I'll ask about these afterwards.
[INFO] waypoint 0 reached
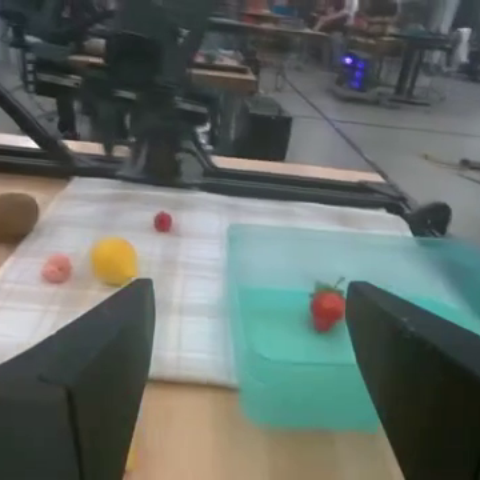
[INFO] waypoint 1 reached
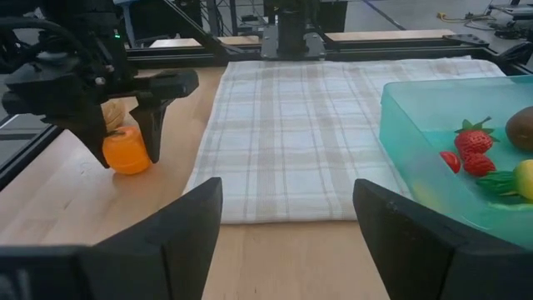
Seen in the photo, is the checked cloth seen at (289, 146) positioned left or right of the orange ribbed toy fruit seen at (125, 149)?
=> Right
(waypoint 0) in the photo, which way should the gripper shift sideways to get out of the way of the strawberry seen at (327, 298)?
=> Left
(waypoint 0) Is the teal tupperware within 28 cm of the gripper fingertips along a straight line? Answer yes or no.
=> Yes
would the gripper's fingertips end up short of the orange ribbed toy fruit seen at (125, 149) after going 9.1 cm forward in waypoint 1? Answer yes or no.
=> Yes
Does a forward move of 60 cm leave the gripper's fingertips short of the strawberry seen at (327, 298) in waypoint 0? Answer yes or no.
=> No
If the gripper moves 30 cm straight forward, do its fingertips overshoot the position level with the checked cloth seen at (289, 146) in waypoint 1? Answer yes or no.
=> Yes
